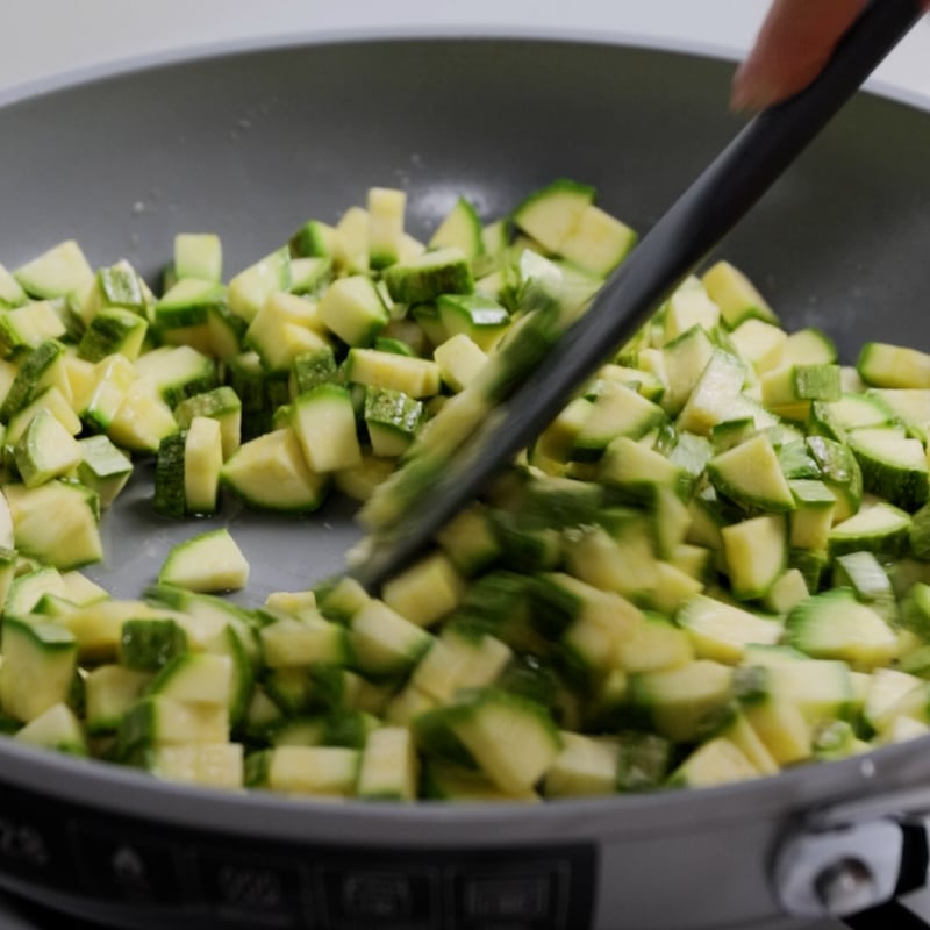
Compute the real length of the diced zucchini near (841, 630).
0.027 m.
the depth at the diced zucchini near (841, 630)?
0.473 m.
